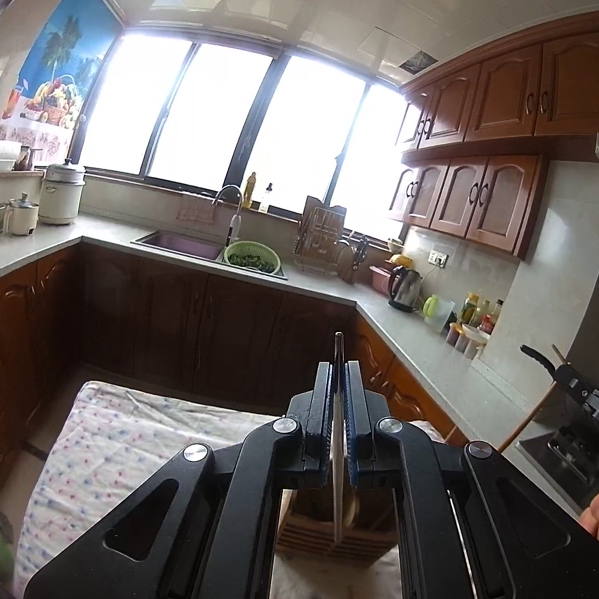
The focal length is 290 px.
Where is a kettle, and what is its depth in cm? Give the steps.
Pixel: (405, 282)
Endpoints: (388, 283), (419, 294)
Apparent size = √((419 − 388)² + (294 − 283)²) = 33 px
Physical size ≈ 18.6 cm
Distance = focal length × physical size / apparent size = 290 × 18.6 / 33 = 163.5 cm
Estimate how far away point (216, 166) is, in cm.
173.6
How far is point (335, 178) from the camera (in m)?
1.958
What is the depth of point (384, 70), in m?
1.596
